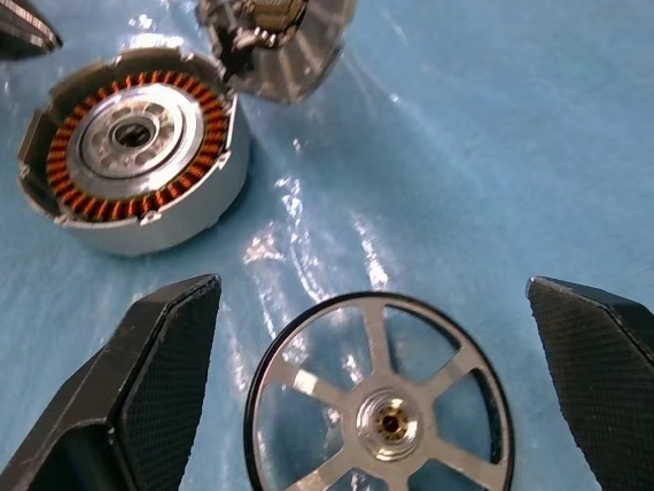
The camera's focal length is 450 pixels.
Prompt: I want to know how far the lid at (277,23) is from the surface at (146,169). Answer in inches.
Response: Around 3.0 inches

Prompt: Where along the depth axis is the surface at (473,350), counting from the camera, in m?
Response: Around 0.148 meters

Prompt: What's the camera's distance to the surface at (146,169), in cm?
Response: Around 17.8 centimeters

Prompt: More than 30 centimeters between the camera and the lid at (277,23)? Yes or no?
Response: No

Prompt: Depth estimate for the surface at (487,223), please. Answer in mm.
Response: Around 187 millimeters

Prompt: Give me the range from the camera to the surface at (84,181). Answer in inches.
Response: Around 7.0 inches

